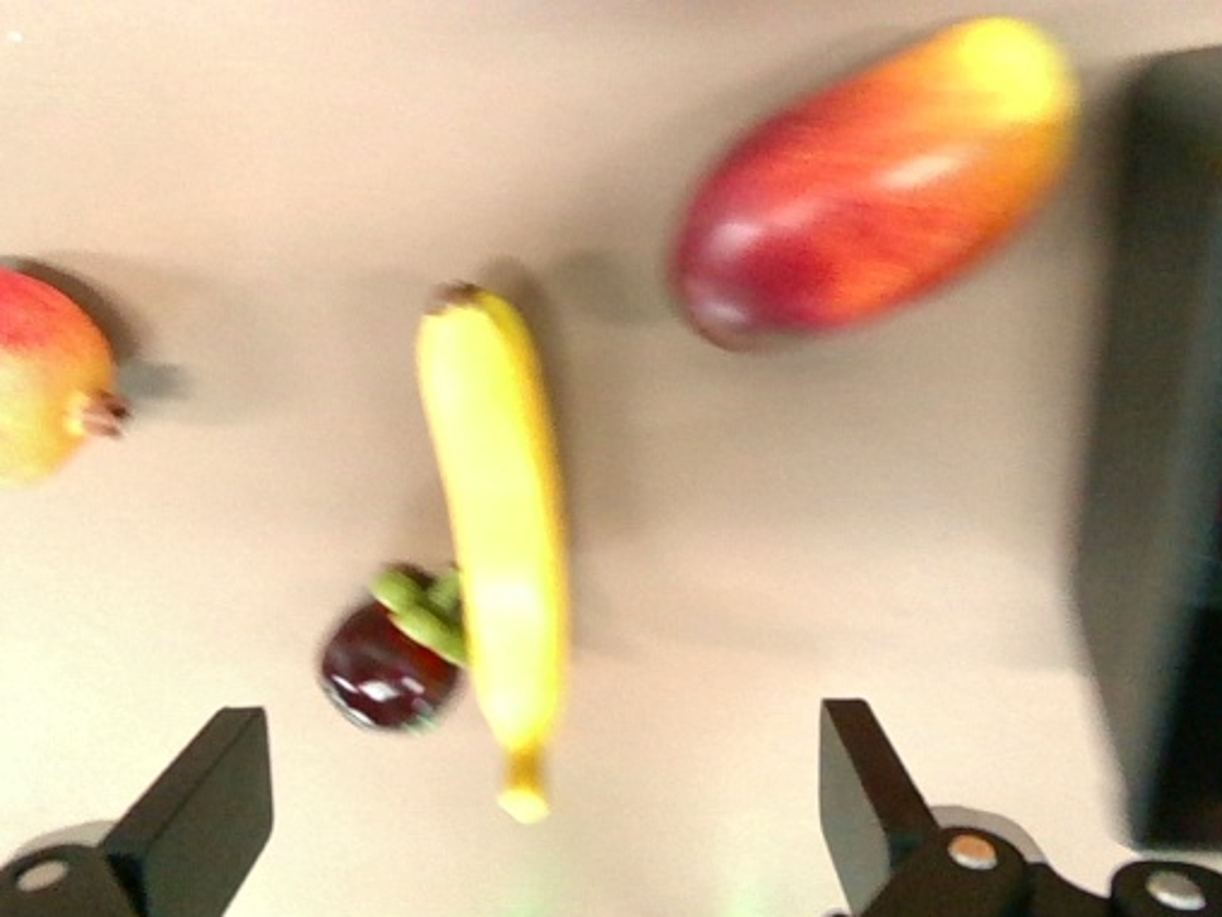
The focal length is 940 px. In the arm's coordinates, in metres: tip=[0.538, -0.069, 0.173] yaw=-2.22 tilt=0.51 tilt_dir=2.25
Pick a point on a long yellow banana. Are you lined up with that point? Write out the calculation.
Long yellow banana: pixel (494, 518)
Going straight down, the gripper lands at: (647, 260)
Error right in the image ~ -0.051 m
Error up in the image ~ -0.086 m
Image right, in the arm's axes = (cos(yaw), sin(yaw)) = (cos(-2.22), sin(-2.22)) = (-0.605, -0.797)
Image up, in the arm's axes = (-sin(yaw), cos(yaw)) = (0.797, -0.605)
Move = error right * image right + error up * image up = -0.051 * (-0.605, -0.797) + (-0.086) * (0.797, -0.605) = (-0.038, 0.093) m
Goal = tip + move = (0.538, -0.069) + (-0.038, 0.093) = (0.500, 0.024) m
Length of the move = sqrt((-0.038)**2 + 0.093**2) = 0.100 m
Lined up (within 0.02 m)? 0.100 >= 0.02, so no
